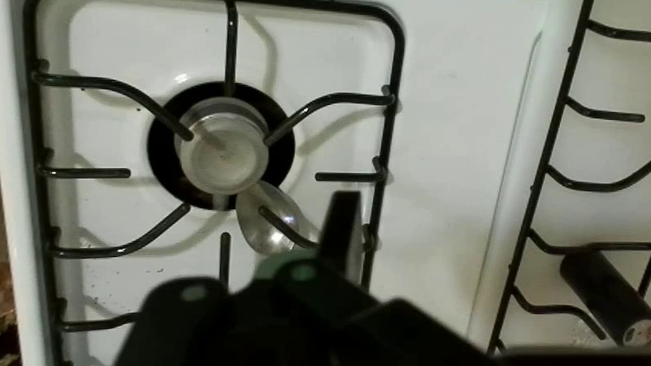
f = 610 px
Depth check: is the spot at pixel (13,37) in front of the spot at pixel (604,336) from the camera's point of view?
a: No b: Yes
b
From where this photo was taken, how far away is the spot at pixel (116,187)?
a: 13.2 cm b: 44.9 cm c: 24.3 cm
b
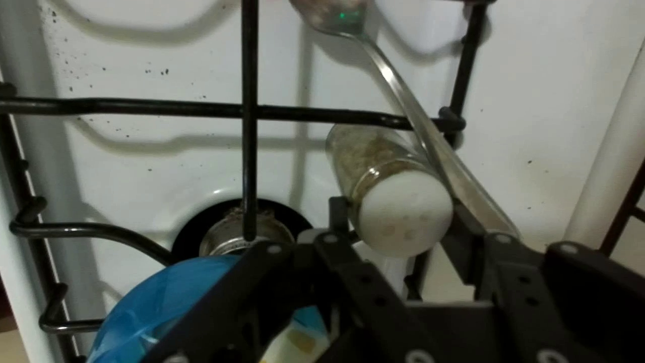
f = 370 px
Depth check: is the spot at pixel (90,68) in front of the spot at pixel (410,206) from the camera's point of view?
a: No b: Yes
a
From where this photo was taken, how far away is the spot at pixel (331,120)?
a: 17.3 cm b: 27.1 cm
a
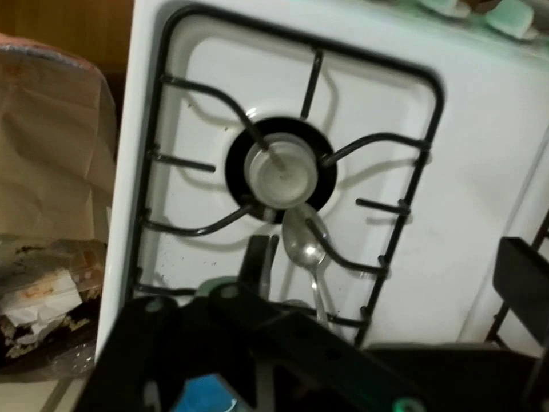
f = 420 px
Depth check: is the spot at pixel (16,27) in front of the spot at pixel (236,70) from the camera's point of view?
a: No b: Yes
a
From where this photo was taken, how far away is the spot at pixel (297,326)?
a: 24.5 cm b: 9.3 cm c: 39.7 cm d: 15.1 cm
b
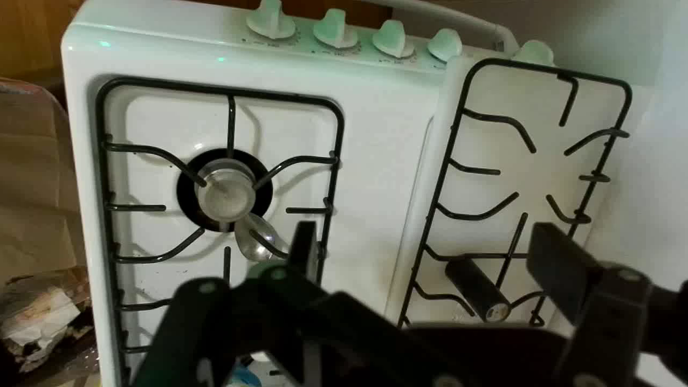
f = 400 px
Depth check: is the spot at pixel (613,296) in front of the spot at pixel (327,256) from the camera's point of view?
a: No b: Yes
b
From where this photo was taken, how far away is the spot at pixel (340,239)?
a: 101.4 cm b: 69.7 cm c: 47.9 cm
c
